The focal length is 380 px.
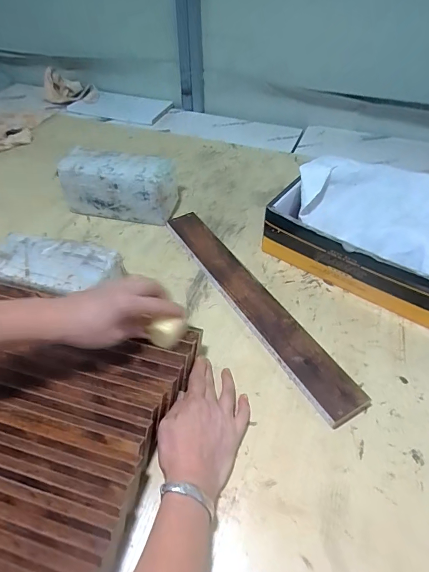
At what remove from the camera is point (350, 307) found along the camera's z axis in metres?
0.599

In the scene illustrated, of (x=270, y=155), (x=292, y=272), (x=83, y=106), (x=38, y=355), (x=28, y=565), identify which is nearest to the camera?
(x=28, y=565)

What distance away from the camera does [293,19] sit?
1039 millimetres

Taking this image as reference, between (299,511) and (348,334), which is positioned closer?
(299,511)

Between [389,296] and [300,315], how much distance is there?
0.135 meters

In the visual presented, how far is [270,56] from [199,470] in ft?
3.629

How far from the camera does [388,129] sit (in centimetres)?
103.0

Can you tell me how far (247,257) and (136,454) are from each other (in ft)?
1.272

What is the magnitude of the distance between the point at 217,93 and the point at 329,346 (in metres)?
0.869

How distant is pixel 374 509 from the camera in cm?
40.4

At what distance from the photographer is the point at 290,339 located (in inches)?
21.24

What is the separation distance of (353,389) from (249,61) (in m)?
0.950

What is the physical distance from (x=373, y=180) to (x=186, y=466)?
1.787 ft

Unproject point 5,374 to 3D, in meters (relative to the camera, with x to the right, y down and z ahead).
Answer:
(-0.250, 0.106, 0.458)

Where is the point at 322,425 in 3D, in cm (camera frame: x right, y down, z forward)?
(13.1, 17.0, 46.8)

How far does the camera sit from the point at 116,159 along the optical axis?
2.368ft

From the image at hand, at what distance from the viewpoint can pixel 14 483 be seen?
37.4 centimetres

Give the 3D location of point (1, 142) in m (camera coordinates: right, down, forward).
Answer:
(-0.537, -0.363, 0.967)

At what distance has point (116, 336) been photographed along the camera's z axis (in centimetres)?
42.2

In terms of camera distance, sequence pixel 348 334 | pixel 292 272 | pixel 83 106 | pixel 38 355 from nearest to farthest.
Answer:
pixel 38 355, pixel 348 334, pixel 292 272, pixel 83 106

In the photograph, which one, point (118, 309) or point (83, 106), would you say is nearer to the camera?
point (118, 309)

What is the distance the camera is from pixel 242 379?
514mm

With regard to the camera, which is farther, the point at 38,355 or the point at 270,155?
the point at 270,155
